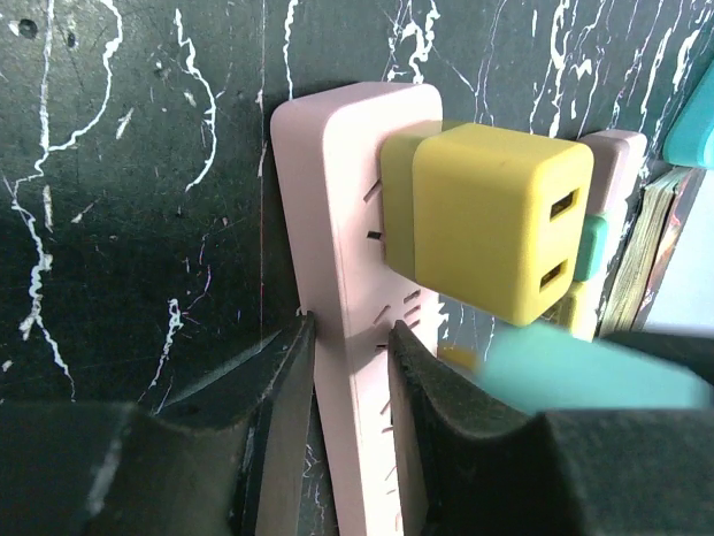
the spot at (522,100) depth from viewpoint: 20.4 cm
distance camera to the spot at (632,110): 30.0 cm
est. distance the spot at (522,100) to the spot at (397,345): 14.3 cm
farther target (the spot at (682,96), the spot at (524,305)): the spot at (682,96)
